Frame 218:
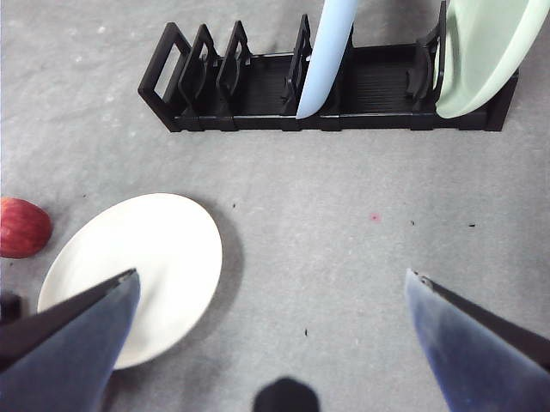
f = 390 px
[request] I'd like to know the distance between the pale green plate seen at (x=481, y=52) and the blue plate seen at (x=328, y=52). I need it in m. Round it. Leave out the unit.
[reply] 0.17
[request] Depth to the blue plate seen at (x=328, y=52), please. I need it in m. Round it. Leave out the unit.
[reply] 0.33
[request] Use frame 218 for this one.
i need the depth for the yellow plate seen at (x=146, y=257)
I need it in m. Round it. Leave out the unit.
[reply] 0.44
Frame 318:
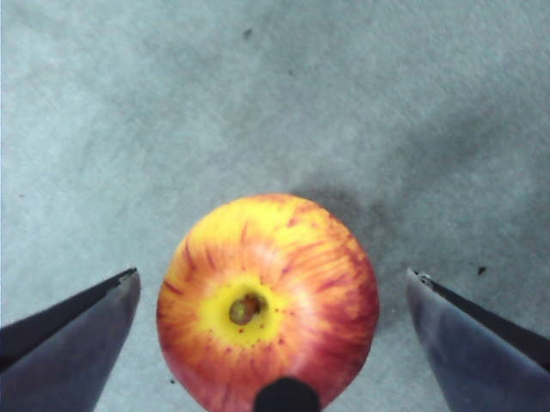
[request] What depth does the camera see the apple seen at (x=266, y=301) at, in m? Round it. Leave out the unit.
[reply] 0.11
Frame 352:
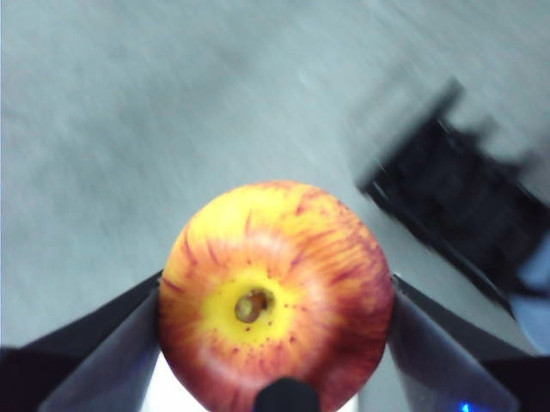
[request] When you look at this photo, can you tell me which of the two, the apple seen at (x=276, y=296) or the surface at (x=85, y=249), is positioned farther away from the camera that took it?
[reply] surface at (x=85, y=249)
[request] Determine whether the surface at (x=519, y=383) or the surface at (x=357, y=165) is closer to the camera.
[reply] surface at (x=519, y=383)
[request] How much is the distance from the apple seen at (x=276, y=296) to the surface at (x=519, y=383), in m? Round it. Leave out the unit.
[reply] 0.05
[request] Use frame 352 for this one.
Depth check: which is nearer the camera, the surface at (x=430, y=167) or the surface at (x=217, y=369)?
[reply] surface at (x=217, y=369)
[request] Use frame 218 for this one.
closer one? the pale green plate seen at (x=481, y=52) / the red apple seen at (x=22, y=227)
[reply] pale green plate
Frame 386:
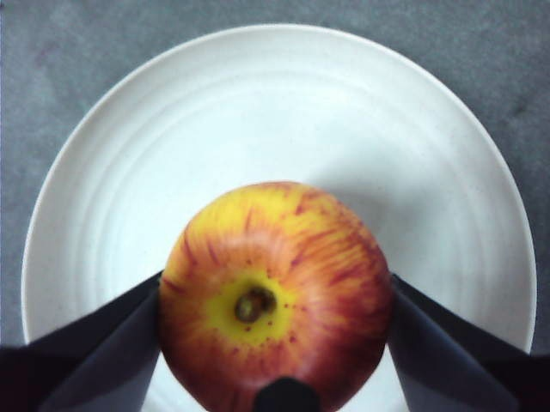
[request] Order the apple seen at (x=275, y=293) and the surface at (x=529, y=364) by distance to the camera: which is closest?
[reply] surface at (x=529, y=364)
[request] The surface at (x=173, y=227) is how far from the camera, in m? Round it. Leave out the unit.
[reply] 0.18
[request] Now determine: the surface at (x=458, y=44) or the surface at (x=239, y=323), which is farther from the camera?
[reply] surface at (x=458, y=44)
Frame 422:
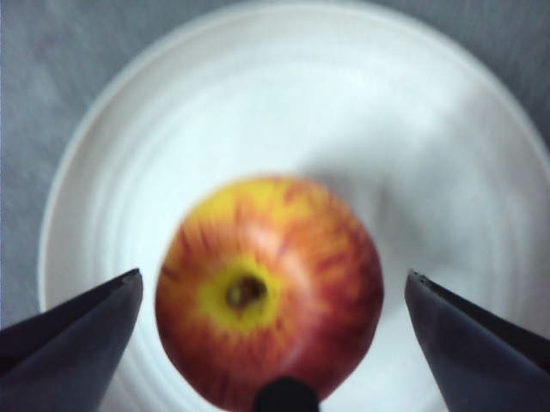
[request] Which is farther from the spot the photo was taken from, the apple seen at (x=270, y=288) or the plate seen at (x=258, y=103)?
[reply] plate
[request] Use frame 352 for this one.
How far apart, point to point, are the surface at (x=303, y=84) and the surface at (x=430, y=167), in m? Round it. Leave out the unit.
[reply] 0.17
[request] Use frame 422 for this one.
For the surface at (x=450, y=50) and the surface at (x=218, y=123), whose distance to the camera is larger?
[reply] surface at (x=218, y=123)
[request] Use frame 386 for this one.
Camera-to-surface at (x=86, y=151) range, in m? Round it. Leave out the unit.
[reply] 0.17
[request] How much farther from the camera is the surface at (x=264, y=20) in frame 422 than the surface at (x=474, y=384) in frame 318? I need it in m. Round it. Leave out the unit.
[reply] 0.05
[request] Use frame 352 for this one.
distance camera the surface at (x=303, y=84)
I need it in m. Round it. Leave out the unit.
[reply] 0.44
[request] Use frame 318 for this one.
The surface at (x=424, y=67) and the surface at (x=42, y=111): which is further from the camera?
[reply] surface at (x=42, y=111)
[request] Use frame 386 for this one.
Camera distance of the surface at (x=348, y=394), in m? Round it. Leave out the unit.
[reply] 0.09
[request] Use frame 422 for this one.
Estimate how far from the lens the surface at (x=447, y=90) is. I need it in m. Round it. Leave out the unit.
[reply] 0.14
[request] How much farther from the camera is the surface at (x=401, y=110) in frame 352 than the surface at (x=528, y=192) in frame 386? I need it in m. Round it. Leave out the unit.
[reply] 0.27
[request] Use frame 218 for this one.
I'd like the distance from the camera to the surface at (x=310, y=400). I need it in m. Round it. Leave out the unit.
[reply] 0.34
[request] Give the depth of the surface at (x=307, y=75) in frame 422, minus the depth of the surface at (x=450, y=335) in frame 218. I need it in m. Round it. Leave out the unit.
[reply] 0.05
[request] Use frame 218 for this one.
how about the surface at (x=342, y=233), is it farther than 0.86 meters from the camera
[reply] No
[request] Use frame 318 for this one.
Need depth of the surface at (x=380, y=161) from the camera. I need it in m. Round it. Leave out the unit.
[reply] 0.16
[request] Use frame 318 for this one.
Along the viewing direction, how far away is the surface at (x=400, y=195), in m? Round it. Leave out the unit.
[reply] 0.16
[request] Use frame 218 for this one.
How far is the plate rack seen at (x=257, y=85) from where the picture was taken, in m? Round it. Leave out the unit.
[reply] 0.51
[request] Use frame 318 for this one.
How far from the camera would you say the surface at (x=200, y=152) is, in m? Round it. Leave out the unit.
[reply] 0.18
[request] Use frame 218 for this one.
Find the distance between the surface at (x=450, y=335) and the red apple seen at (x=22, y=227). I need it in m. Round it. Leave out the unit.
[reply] 0.49
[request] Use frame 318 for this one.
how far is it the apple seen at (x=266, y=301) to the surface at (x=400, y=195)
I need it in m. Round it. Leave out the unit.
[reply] 0.08
